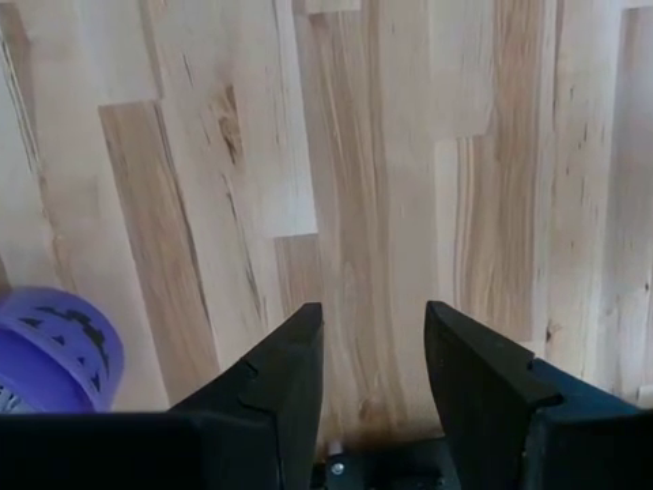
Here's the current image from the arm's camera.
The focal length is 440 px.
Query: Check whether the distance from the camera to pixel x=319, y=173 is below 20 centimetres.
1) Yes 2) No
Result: 2
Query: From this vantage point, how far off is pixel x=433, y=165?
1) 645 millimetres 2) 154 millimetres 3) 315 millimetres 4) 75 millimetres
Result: 3
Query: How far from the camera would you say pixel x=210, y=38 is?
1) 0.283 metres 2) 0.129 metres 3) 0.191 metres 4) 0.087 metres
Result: 1
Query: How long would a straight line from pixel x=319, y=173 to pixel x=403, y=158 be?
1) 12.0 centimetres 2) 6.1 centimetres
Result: 2
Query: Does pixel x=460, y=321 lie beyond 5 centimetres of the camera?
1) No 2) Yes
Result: 2
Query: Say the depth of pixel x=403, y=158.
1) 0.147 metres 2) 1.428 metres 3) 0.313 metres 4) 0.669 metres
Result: 3
